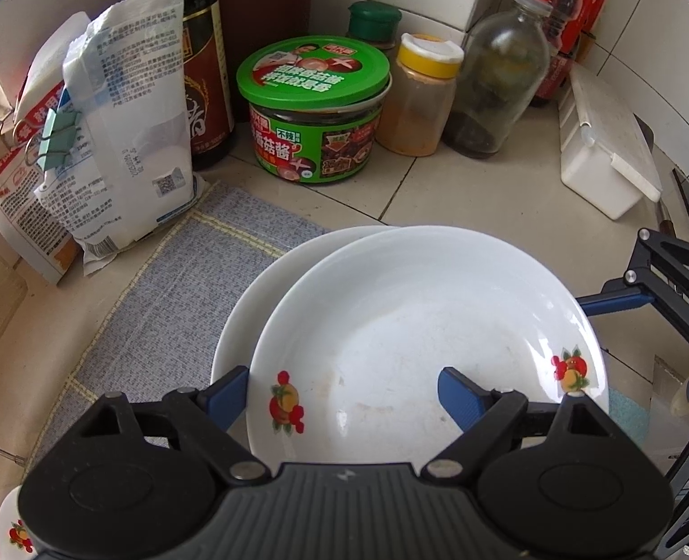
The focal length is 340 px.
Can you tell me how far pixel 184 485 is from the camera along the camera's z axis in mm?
49

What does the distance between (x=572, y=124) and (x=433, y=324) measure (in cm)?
31.4

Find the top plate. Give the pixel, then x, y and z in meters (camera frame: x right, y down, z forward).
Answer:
(417, 331), at (0.035, 0.024, 0.156)

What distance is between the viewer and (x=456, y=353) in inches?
6.06

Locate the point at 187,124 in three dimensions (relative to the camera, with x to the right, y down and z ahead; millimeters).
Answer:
(-96, -96, 174)

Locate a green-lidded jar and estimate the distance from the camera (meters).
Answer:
(314, 110), 0.174 meters

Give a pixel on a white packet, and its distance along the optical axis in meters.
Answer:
(124, 138), 0.147 meters

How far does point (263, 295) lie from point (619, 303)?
18.4 centimetres

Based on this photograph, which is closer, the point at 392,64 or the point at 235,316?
the point at 235,316

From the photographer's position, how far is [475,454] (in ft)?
0.199

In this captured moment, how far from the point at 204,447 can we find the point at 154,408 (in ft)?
0.099

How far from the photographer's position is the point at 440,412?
146mm

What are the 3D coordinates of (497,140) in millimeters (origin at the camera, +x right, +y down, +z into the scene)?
(137, -126, 260)

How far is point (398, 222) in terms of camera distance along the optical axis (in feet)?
0.760

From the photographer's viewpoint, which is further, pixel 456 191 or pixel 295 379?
pixel 456 191

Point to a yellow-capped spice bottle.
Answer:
[421, 97]

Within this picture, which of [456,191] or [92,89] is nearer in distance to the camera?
[92,89]

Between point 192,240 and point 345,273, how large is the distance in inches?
4.64

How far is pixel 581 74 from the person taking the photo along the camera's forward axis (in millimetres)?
296

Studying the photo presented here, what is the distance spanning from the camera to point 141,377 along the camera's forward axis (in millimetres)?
164

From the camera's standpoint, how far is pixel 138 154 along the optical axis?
158 mm

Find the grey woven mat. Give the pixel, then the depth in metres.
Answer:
[169,286], 0.191 metres
